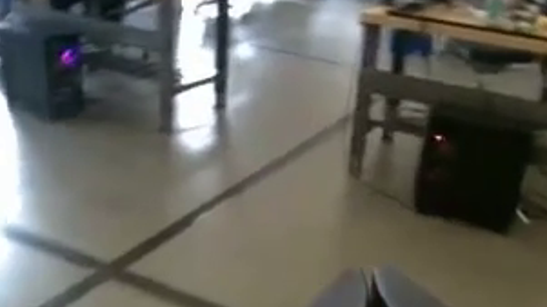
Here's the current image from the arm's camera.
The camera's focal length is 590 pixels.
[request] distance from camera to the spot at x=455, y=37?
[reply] 2.67 m
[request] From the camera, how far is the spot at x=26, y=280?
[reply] 2.13 m
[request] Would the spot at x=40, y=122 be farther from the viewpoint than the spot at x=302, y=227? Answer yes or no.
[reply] yes
